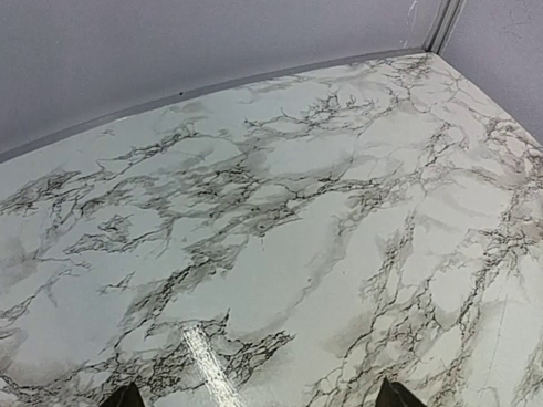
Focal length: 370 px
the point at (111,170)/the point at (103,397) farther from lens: the point at (111,170)
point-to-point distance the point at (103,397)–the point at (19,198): 23.2 cm
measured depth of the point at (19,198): 33.7 cm
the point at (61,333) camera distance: 26.3 cm
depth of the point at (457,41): 65.9 cm
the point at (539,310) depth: 33.2 cm
